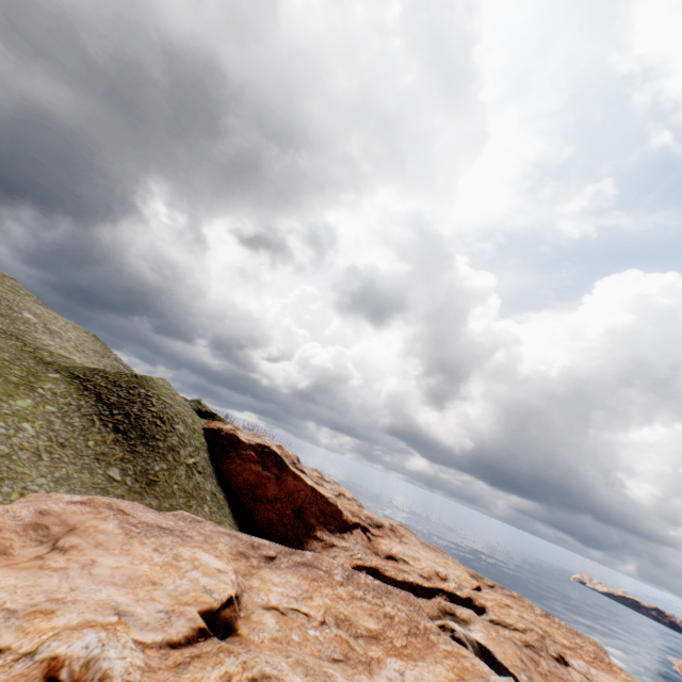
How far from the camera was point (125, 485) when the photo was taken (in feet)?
98.2

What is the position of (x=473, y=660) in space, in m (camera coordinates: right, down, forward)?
(10.09, 24.28, 25.94)

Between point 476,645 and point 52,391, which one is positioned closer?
point 476,645

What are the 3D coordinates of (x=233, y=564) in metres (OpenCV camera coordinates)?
(-8.20, 17.10, 26.12)

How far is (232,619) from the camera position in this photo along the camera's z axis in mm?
19859

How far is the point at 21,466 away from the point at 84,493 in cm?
455

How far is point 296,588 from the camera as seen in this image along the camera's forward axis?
26.9 meters

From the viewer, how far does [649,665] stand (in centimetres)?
7844

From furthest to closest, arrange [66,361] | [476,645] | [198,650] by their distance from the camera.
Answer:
[66,361] → [476,645] → [198,650]

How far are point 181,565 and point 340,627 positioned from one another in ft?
40.0

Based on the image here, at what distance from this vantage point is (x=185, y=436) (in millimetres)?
40875

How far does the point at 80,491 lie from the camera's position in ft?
85.1

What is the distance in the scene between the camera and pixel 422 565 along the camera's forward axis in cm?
4825

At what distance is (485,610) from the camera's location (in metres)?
40.3

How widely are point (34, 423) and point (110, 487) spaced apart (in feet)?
27.5

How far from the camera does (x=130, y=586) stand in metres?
18.4

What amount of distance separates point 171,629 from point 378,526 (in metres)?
43.7

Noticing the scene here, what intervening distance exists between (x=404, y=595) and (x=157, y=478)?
1006 inches

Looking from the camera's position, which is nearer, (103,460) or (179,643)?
(179,643)

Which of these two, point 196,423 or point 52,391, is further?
point 196,423

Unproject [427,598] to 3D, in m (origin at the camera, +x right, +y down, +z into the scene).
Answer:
(10.09, 29.90, 39.62)

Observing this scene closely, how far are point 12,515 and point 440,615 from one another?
34551 millimetres

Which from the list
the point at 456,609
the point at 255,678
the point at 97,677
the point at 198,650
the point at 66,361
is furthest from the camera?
the point at 66,361
